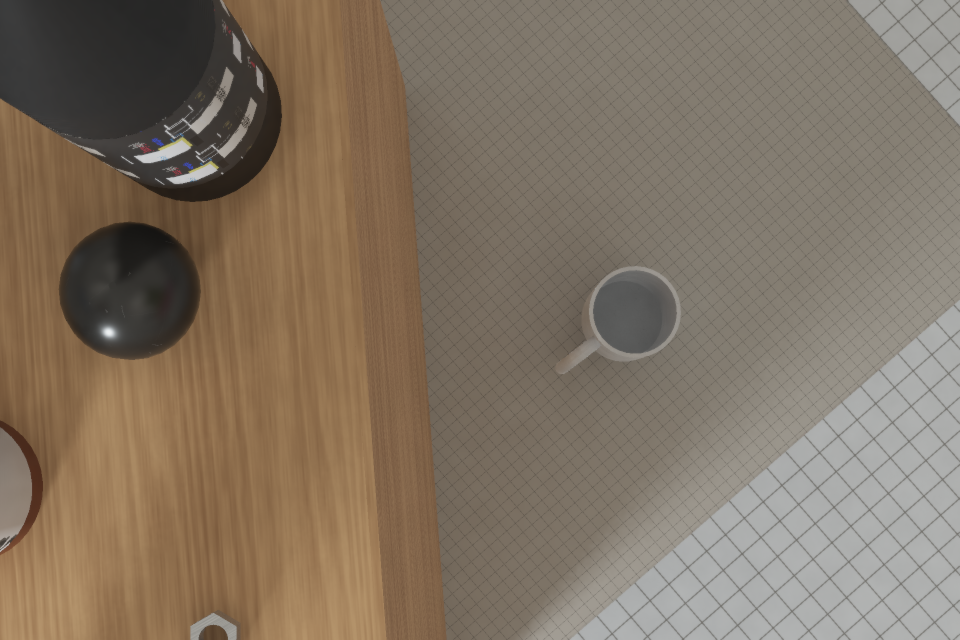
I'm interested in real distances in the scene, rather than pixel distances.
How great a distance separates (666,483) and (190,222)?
0.625 m

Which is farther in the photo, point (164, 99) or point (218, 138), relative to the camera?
point (218, 138)

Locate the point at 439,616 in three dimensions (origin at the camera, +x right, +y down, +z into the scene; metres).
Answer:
(-0.030, 0.219, 1.077)

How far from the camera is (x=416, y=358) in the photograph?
103.6cm

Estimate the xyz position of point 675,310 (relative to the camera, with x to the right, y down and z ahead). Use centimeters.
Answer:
(14.5, -0.7, 108.1)

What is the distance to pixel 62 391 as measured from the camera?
62.7cm

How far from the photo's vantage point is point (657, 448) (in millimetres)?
1167

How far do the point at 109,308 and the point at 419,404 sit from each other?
0.471 m

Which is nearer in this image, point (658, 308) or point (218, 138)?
point (218, 138)

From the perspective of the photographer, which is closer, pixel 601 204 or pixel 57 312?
pixel 57 312

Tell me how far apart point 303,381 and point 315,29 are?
0.502ft

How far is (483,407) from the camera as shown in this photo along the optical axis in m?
1.170

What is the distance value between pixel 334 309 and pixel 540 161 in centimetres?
57.8

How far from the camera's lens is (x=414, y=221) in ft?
3.828

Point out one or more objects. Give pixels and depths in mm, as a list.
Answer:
- mug (627, 317): 1169 mm

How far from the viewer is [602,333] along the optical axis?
116.8 cm

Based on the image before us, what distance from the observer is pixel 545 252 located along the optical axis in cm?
117.7

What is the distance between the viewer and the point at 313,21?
635 mm
